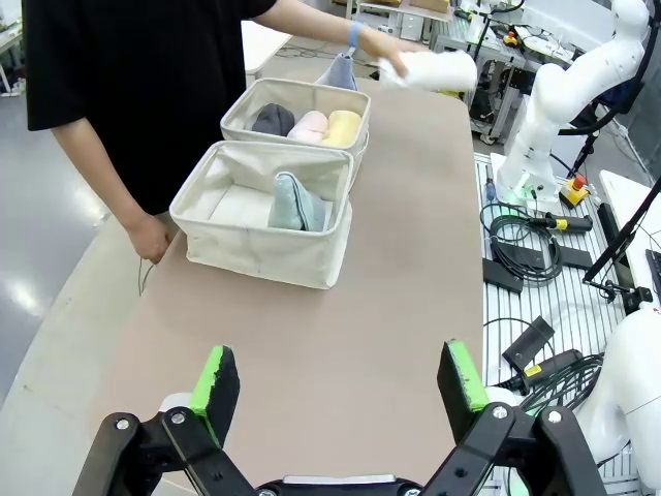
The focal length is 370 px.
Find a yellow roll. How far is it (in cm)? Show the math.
Location: (343, 126)
Opposite edges: (328, 125), (358, 133)
Span in pixels = sqrt((358 - 328)^2 + (133 - 125)^2) = 31 px
Actual span ≈ 6.8 cm
Distance = focal length * actual span / span in pixels = 370 * 6.8 / 31 = 81.2 cm
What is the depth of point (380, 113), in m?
1.002
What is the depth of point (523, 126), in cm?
92.7
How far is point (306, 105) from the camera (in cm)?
85.7
